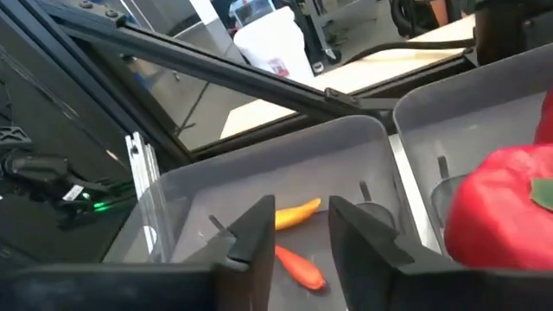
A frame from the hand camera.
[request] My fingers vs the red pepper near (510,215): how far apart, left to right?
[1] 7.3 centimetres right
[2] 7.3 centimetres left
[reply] [1]
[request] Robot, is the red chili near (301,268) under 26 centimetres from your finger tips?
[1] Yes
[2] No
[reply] [1]
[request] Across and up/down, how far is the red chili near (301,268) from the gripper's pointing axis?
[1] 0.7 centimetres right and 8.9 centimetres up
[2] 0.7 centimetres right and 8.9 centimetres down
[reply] [2]
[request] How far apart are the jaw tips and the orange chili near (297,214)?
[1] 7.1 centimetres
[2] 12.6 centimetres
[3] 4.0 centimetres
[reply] [2]
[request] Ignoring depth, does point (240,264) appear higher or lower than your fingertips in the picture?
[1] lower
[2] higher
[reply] [1]
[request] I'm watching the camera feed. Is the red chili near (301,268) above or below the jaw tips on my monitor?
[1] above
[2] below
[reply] [2]
